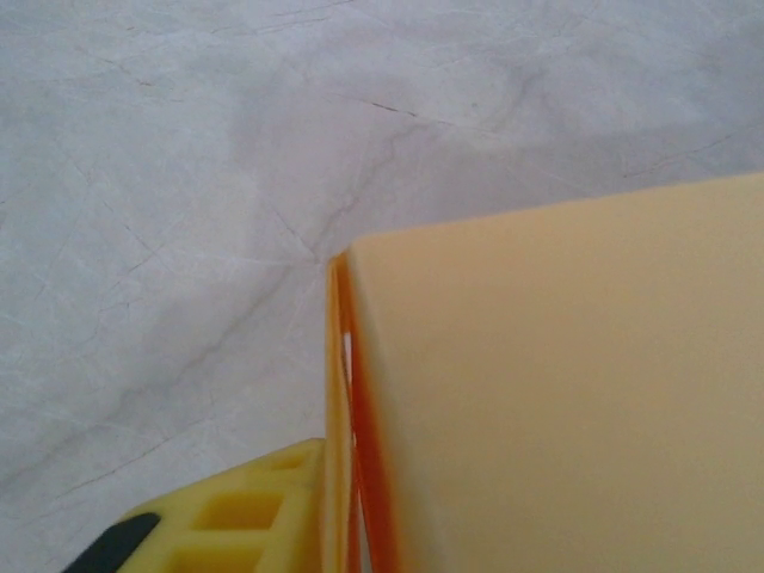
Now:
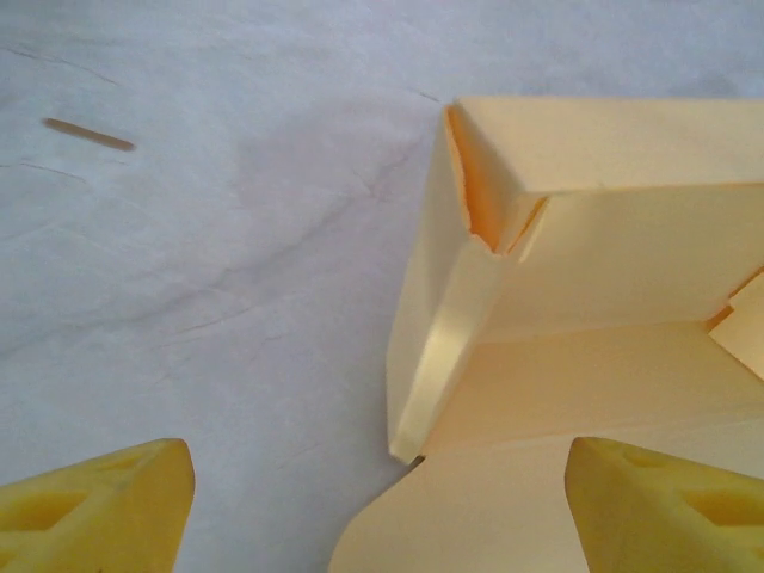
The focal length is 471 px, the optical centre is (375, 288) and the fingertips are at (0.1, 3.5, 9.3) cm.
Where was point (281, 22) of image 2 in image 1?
[184, 26]
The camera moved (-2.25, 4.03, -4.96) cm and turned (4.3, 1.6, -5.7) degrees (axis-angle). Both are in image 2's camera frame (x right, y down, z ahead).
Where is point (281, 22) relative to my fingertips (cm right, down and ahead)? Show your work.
Match in image 1: (184, 26)
Lens distortion: small
Without the rotation = (184, 26) rotated by (-4.3, -1.6, 5.7) degrees = (201, 50)
Parallax in x = 201 - 281 = -80 px
Pixels from centre = 201 - 375 = -174 px
Depth = (focal length * move right - pixels from centre * move ahead) / parallax = (471 * (-2.25) - (-174) * (-4.96)) / (-80) = (-1059.75 - 863.04) / (-80) = -1922.79 / (-80) = 24.0 cm
Right of the camera: about -4.9 cm
Down from the camera: about -13.7 cm
From the fingertips = (right, down, depth) - fingertips = (-4.9, -13.7, 24.0) - (0.1, 3.5, 9.3) = (-5.0, -17.2, 14.7) cm
Would the fingertips close on that exact spot? no
